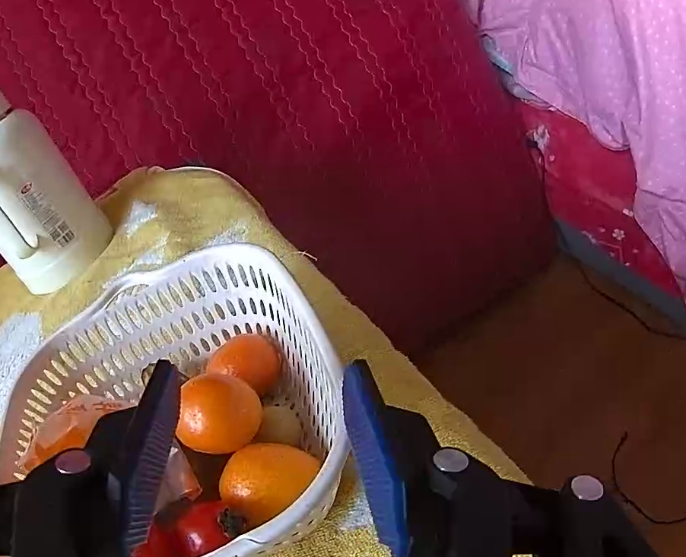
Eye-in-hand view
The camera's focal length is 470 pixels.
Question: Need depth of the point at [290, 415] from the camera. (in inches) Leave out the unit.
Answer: 8.4

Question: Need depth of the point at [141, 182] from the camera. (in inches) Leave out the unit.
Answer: 21.2

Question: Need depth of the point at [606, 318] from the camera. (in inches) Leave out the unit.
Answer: 39.1

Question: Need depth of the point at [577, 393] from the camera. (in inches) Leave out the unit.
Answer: 35.5

